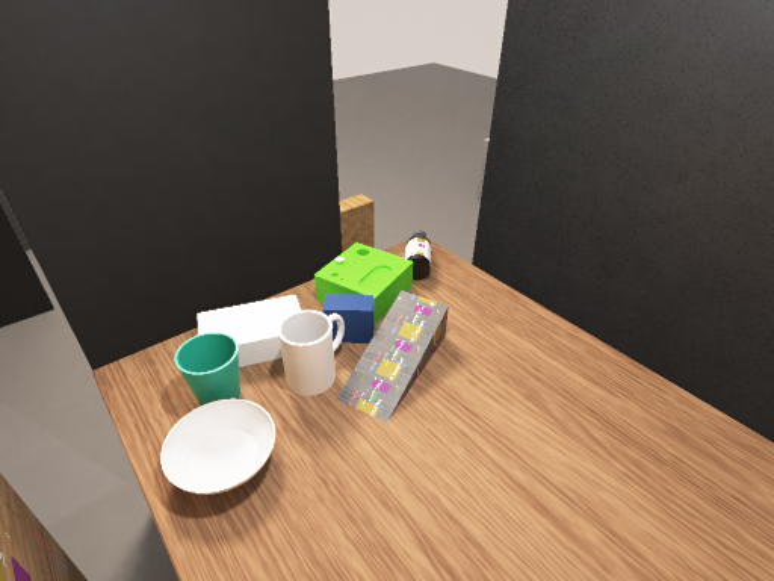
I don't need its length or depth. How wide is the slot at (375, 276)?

0.033m

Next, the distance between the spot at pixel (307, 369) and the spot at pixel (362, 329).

0.130m

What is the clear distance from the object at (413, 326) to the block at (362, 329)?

0.012m

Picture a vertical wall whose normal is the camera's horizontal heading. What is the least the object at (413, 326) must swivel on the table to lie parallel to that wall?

61 deg

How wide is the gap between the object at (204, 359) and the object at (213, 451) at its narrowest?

0.011m

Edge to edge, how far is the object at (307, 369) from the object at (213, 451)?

0.065m

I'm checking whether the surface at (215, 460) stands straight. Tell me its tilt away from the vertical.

90 deg

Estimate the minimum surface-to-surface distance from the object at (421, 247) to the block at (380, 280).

0.012m

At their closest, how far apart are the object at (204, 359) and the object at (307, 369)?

0.054m

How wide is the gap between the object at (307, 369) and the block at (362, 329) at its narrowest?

0.016m

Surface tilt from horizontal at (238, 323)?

0 deg

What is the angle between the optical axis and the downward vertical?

53 deg

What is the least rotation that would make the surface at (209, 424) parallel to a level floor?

48 deg

